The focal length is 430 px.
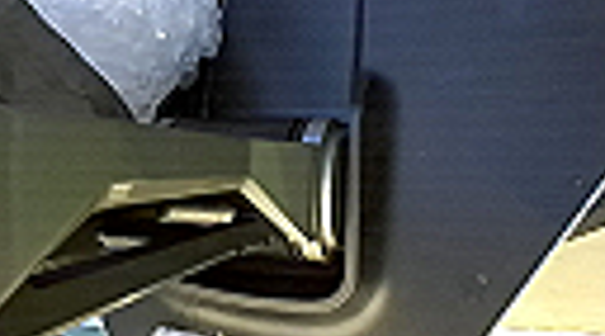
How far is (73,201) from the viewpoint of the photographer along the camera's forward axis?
0.131m

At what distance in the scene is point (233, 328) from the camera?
0.422 m

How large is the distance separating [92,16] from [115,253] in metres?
0.175

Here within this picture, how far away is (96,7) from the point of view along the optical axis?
27.6 cm

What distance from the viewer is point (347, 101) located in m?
0.411

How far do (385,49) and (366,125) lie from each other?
76 mm

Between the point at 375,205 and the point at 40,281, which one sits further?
the point at 375,205

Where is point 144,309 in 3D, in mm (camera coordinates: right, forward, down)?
(-172, 466, 154)

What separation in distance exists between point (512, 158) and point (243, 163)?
0.782 ft

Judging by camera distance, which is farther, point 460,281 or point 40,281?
point 460,281

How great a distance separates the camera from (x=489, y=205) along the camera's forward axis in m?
0.351

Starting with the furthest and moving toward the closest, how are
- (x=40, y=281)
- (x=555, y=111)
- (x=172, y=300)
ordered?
(x=172, y=300)
(x=555, y=111)
(x=40, y=281)

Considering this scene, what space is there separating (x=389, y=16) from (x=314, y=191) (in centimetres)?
19.5

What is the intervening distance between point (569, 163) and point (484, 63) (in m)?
0.105

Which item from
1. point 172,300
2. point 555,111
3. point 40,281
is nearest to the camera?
point 40,281

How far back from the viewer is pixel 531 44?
359 mm

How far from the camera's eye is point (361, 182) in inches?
14.61

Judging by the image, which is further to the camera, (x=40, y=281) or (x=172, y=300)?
(x=172, y=300)

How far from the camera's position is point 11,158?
0.370 feet

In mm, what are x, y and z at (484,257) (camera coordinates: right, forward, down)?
(147, 349, 72)

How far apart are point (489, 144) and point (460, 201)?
0.174 ft

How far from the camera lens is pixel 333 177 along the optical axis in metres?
0.322

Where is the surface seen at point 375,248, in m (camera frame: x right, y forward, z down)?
(0.062, 0.368, 0.069)
